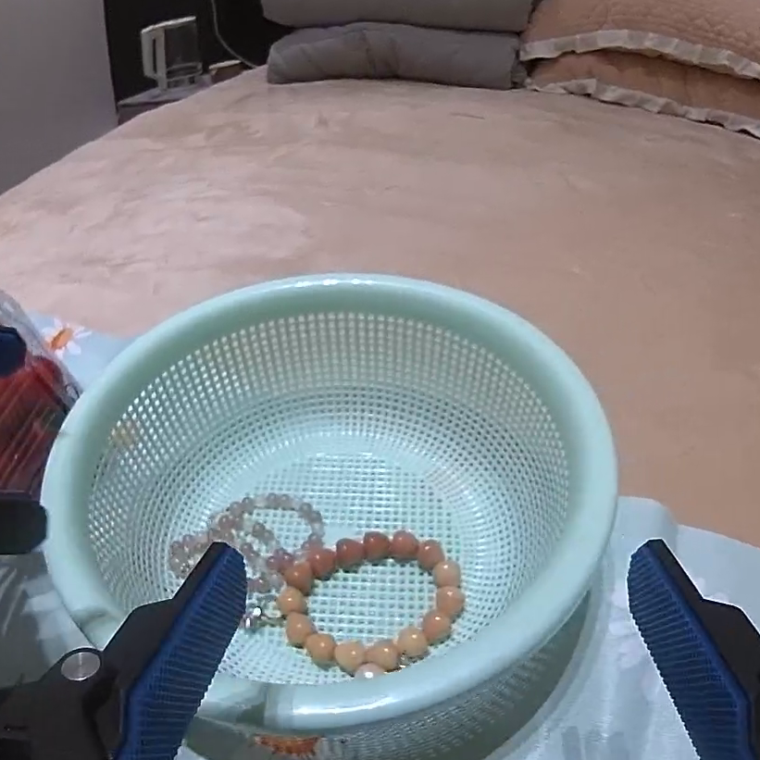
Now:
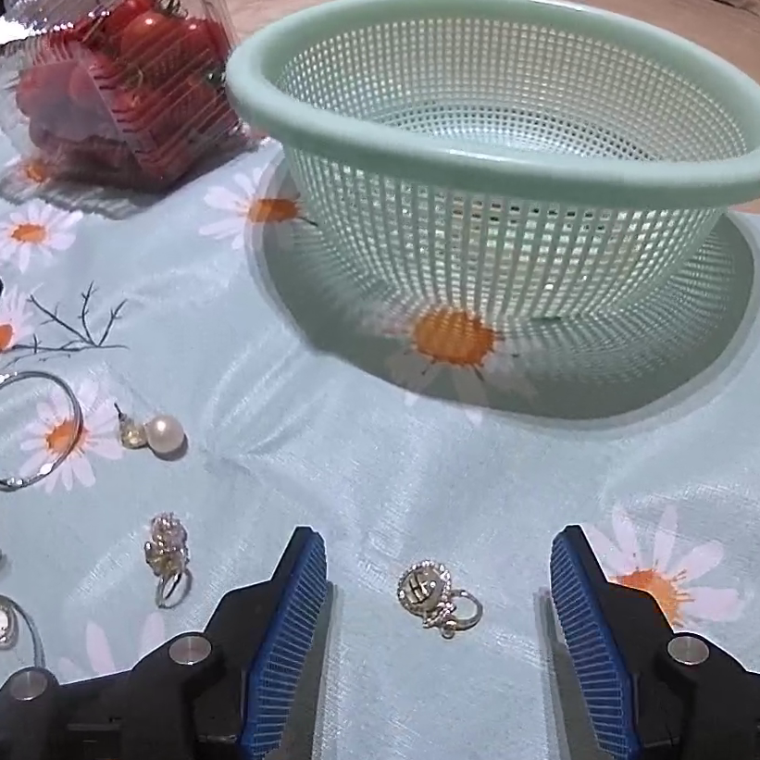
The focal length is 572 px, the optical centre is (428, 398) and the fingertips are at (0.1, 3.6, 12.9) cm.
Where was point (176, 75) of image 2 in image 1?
[20, 430]
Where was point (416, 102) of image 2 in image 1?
[251, 404]
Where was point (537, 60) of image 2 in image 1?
[370, 349]
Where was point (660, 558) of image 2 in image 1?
out of view
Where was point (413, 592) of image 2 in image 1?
out of view
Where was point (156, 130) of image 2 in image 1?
[14, 488]
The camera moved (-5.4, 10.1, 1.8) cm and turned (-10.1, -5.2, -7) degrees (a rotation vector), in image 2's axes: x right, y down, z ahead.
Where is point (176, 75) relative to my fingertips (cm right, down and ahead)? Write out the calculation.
Same point in image 1: (20, 430)
Lens distortion: too large to triangulate
Depth by eye: about 20.9 cm
Right of the camera: about -11.4 cm
Down from the camera: about -14.6 cm
Offset = (right, down, depth) - fingertips = (-11.4, -14.6, 20.9) - (0.1, 3.6, 12.9) = (-11.5, -18.2, 8.0) cm
Between the fingers? no
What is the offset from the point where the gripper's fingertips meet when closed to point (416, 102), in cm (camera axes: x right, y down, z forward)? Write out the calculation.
Same point in image 1: (251, 404)
Lens distortion: too large to triangulate
Depth by eye: about 26.7 cm
Right of the camera: about -0.7 cm
Down from the camera: about -15.3 cm
Offset = (right, down, depth) - fingertips = (-0.7, -15.3, 26.7) - (0.1, 3.6, 12.9) = (-0.8, -18.9, 13.8) cm
Between the fingers? no
